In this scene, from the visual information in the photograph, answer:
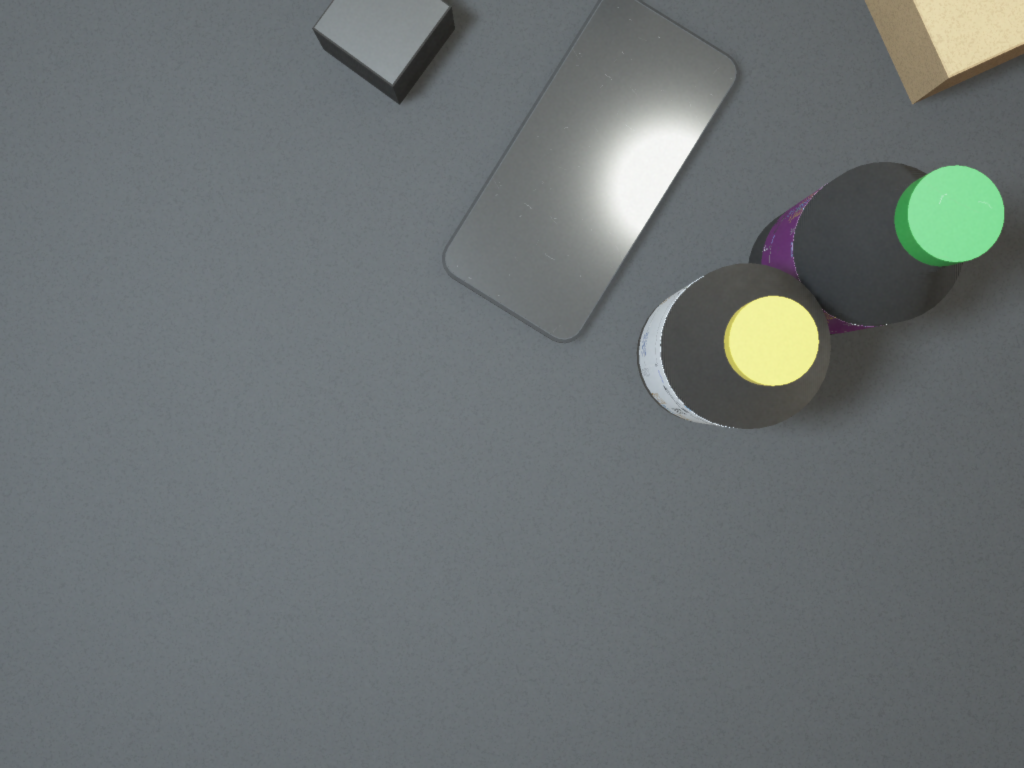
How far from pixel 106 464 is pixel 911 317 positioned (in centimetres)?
36.6

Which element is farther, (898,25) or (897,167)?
(898,25)

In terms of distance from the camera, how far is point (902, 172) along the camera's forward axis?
22.15 inches

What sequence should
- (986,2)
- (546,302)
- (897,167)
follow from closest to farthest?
(897,167), (986,2), (546,302)

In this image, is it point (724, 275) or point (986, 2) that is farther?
point (986, 2)

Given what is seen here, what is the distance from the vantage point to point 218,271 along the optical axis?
2.356 ft

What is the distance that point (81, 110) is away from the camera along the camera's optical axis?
2.358 feet

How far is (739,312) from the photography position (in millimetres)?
528

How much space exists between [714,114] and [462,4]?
12.6cm

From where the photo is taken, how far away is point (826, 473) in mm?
718

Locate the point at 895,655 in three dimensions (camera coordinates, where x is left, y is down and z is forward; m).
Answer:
(-0.176, 0.124, 0.717)

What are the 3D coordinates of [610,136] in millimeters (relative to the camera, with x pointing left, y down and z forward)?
(-45, -112, 710)

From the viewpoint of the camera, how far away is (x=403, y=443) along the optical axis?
2.354 ft

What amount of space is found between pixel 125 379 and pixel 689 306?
282 millimetres

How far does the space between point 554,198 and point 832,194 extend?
0.557 ft

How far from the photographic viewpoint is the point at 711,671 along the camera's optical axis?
0.717m

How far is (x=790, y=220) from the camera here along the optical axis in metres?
0.625
